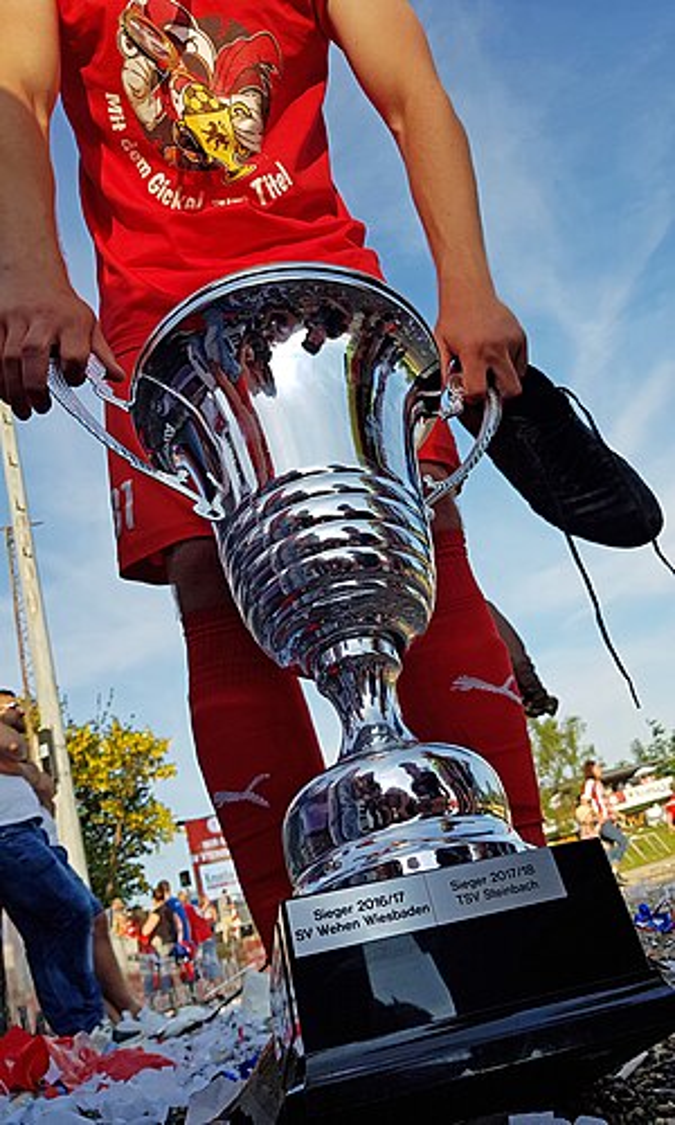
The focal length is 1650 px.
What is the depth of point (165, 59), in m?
1.788
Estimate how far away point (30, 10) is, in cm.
176.4
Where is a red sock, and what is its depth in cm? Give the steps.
Pixel: (250, 748)
Edge pixels: (223, 604), (268, 950)
Size in pixels = sqrt((268 - 223)**2 + (950 - 604)**2) = 349 px
Physical size ~ 34.4 cm
Depth = focal length * physical size / size in pixels = 1650 * 34.4 / 349 = 162.6 cm
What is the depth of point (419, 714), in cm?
167.7
